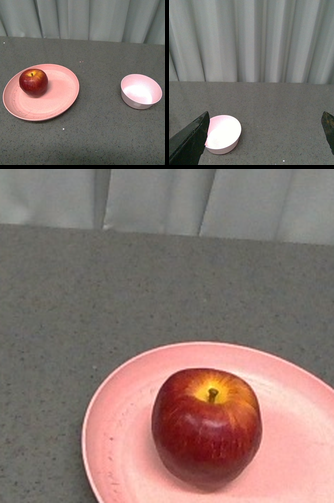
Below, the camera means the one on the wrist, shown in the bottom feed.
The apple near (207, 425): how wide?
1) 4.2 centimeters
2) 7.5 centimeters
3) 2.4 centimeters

2

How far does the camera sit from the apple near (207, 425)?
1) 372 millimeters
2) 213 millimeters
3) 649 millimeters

1

